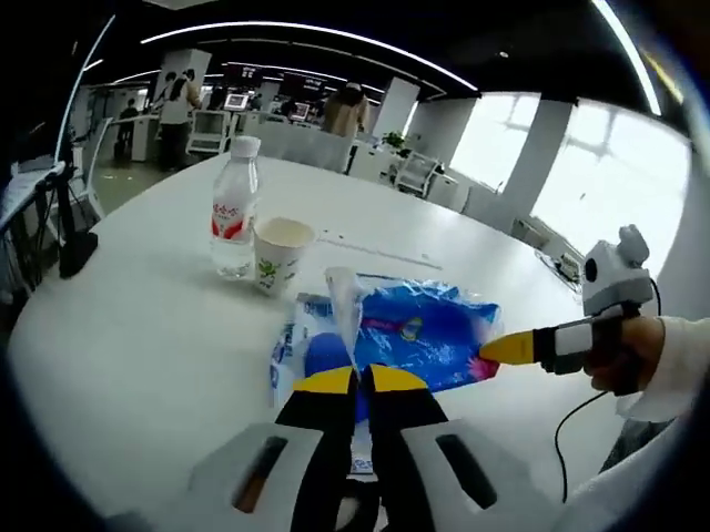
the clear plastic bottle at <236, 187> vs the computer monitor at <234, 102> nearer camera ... the clear plastic bottle
